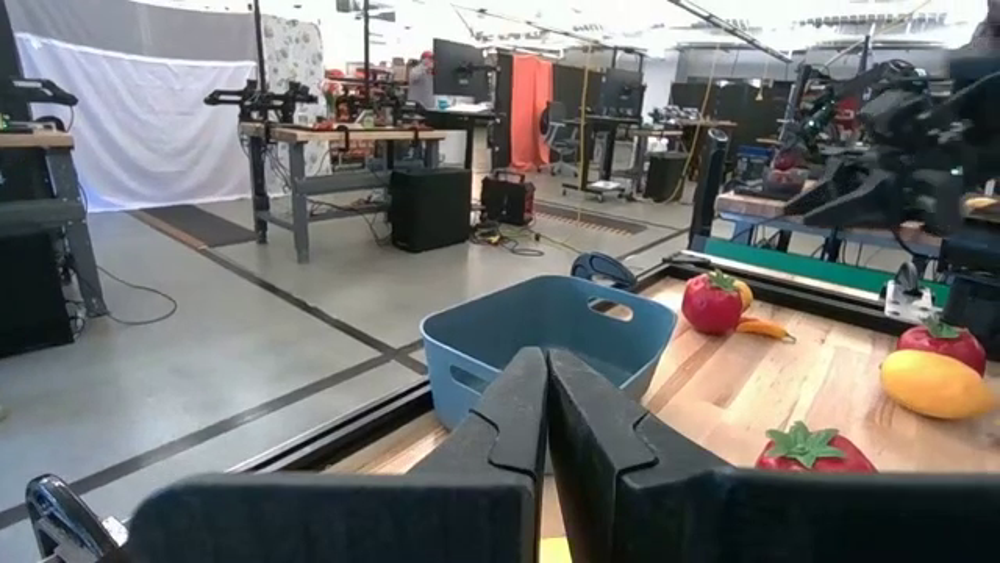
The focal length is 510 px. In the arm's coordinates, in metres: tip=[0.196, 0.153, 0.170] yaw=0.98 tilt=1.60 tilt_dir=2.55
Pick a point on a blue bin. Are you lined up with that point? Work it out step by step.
Blue bin: at (536, 313)
Spot straight below the gripper: below the picture
Error right in the picture ≈ 0.028 m
Error up in the picture ≈ 0.375 m
Picture right, in the arm's axes = (cos(yaw), sin(yaw)) = (cos(0.98), sin(0.98)) = (0.557, 0.830)
Picture up, in the arm's axes = (-sin(yaw), cos(yaw)) = (-0.830, 0.557)
Move = error right × picture right + error up × picture up = 0.028 × (0.557, 0.830) + 0.375 × (-0.830, 0.557) = (-0.296, 0.232) m
Target = tip + move = (0.196, 0.153) + (-0.296, 0.232) = (-0.100, 0.385) m
Distance to move = √((-0.296)² + 0.232²) = 0.376 m
Lined up (within 0.02 m)? 0.376 ≥ 0.02, so no
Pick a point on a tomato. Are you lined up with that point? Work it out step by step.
Tomato: at (800, 452)
Spot straight below the gripper: below the picture
Error right in the picture ≈ 0.172 m
Error up in the picture ≈ 0.154 m
Picture right, in the arm's axes = (cos(yaw), sin(yaw)) = (cos(0.98), sin(0.98)) = (0.557, 0.830)
Picture up, in the arm's axes = (-sin(yaw), cos(yaw)) = (-0.830, 0.557)
Move = error right × picture right + error up × picture up = 0.172 × (0.557, 0.830) + 0.154 × (-0.830, 0.557) = (-0.032, 0.229) m
Target = tip + move = (0.196, 0.153) + (-0.032, 0.229) = (0.164, 0.382) m
Distance to move = √((-0.032)² + 0.229²) = 0.231 m
Lined up (within 0.02 m)? 0.231 ≥ 0.02, so no
